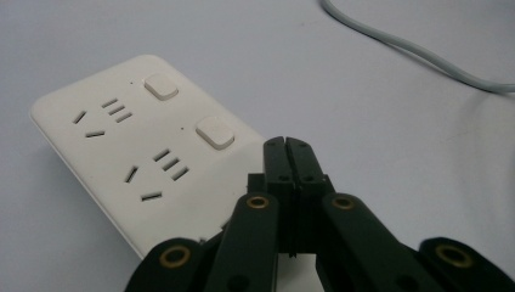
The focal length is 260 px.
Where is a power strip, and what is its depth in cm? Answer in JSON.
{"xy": [139, 151], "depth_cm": 11.4}
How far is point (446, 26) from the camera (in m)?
0.28
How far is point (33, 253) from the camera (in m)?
0.11
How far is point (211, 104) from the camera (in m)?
0.14
